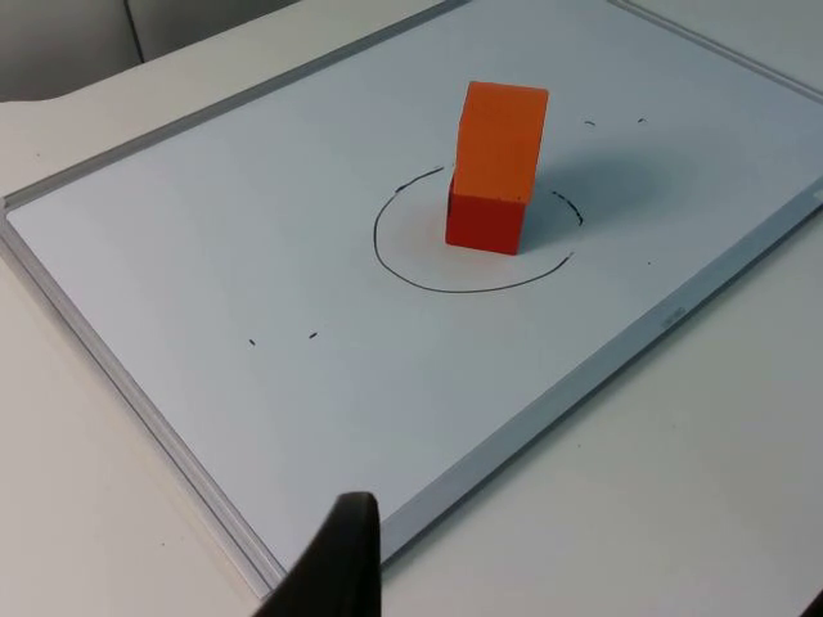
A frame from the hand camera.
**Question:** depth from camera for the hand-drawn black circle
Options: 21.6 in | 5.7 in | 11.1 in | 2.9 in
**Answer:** 21.6 in

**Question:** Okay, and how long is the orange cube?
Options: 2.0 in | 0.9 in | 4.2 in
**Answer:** 4.2 in

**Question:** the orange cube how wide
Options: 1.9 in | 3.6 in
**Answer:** 1.9 in

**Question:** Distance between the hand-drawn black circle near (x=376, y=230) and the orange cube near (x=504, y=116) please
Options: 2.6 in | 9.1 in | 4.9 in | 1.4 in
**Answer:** 4.9 in

